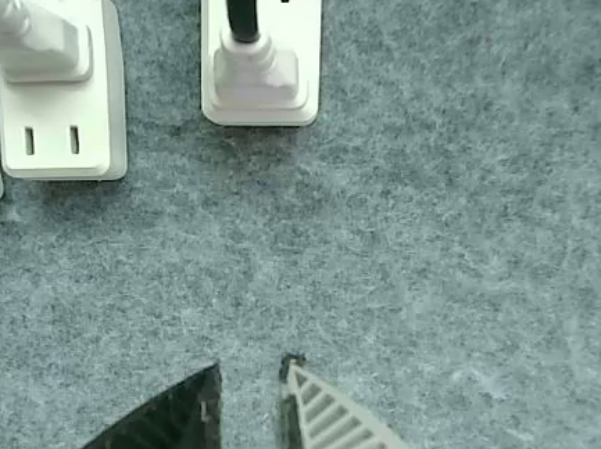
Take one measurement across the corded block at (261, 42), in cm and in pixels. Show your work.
Actual size: about 2.9 cm
Edges: (201, 42), (321, 42)
Size in the image = 321 - 201 = 120 px
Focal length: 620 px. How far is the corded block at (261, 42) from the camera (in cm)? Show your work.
Depth = focal length * actual size / size in the image = 620 * 2.9 / 120 = 15.0 cm
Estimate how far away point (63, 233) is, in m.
0.187
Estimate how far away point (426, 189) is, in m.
0.173
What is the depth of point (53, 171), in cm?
16.3
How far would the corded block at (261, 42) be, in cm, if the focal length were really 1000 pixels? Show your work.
Depth = focal length * actual size / size in the image = 1000 * 2.9 / 120 = 24.2 cm
